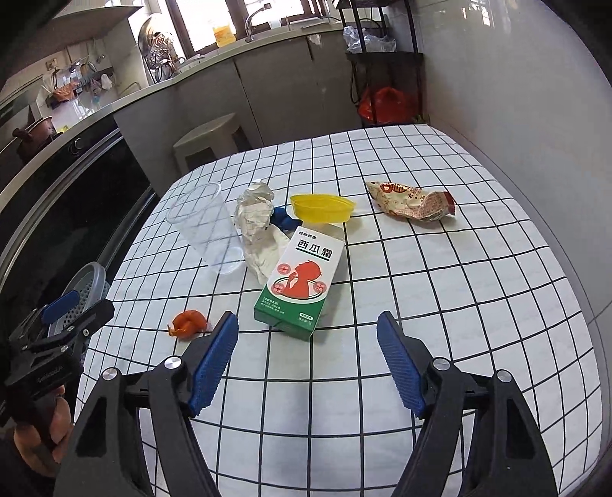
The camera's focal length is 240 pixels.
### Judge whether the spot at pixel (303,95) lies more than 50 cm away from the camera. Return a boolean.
True

